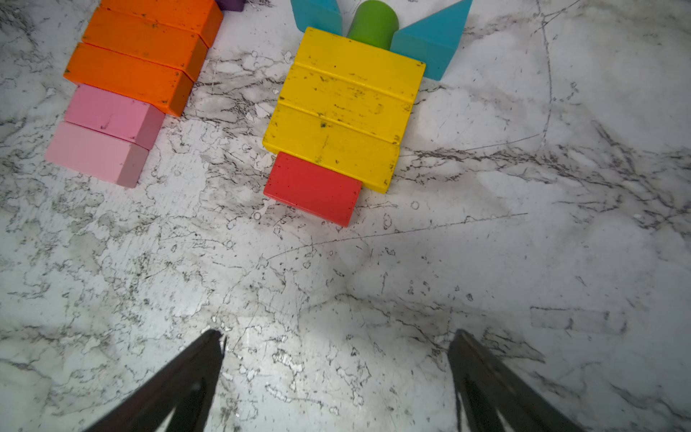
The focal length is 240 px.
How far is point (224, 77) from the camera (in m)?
0.19
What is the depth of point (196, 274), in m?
0.17
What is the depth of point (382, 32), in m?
0.17
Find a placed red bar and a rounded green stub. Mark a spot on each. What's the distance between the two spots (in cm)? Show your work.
Placed red bar: pixel (312, 189), depth ≈ 16.1 cm
Rounded green stub: pixel (373, 22), depth ≈ 17.5 cm
Gap in the image plane ≈ 12.2 cm
Depth gap = 17.5 - 16.1 = 1.4 cm
Total distance = sqrt(gap in the image plane^2 + depth gap^2) = sqrt(12.2^2 + 1.4^2) = 12.3 cm
